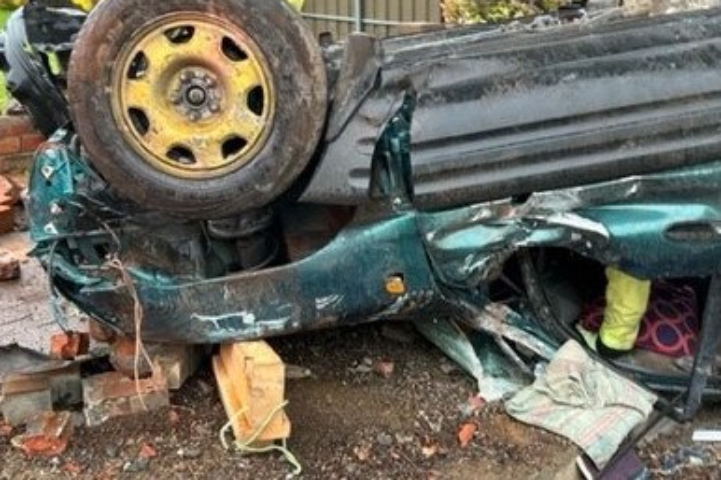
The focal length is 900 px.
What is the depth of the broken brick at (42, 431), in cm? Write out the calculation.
Endpoints: (12, 437), (70, 437)
Physical size ≈ 17.5 cm
Size in pixels = 70 - 12 = 58 px
Depth = focal length × physical size / size in pixels = 900 × 17.5 / 58 = 271.6 cm
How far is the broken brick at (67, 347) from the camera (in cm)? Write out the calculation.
Endpoints: (49, 345), (89, 345)
Physical size ≈ 14.2 cm
Size in pixels = 89 - 49 = 40 px
Depth = focal length × physical size / size in pixels = 900 × 14.2 / 40 = 319.5 cm
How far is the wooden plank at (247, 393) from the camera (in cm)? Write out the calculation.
Endpoints: (253, 341), (253, 446)
Physical size ≈ 30.8 cm
Size in pixels = 446 - 341 = 105 px
Depth = focal length × physical size / size in pixels = 900 × 30.8 / 105 = 264.0 cm
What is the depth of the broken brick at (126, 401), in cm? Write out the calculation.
Endpoints: (83, 405), (168, 386)
Physical size ≈ 27.2 cm
Size in pixels = √((168 - 83)² + (405 - 386)²) = 87 px
Depth = focal length × physical size / size in pixels = 900 × 27.2 / 87 = 281.4 cm
